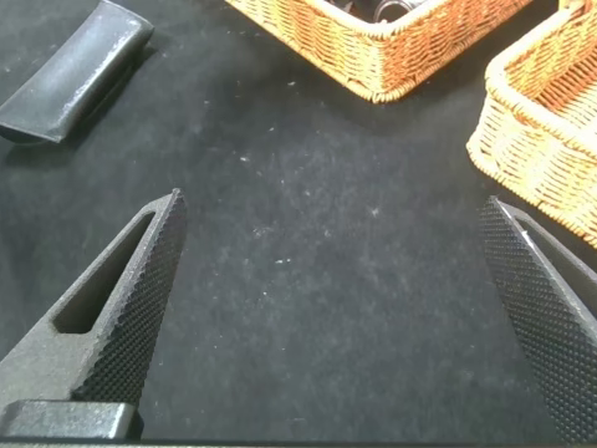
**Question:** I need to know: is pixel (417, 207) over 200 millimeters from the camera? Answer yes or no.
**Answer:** yes

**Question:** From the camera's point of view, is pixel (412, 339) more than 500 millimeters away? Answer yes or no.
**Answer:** no

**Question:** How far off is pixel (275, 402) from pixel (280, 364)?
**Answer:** 21 millimeters

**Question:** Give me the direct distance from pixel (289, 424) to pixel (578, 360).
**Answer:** 179 millimeters

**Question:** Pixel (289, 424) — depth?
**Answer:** 220 millimeters

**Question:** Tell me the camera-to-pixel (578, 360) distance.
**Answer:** 74 millimeters

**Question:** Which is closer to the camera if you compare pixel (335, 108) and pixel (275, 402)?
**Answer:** pixel (275, 402)

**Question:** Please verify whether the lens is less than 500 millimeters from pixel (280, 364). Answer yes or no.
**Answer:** yes

